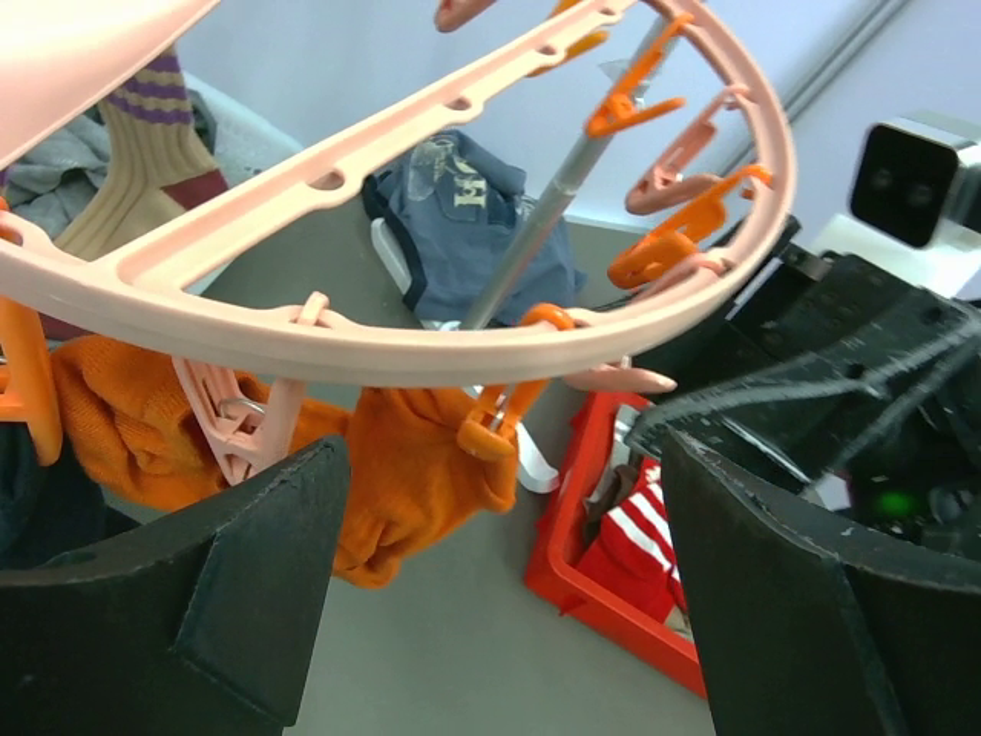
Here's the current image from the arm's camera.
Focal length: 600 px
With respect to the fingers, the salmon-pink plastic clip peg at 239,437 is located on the left.
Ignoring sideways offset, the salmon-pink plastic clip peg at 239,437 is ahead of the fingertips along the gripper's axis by 1.5 cm.
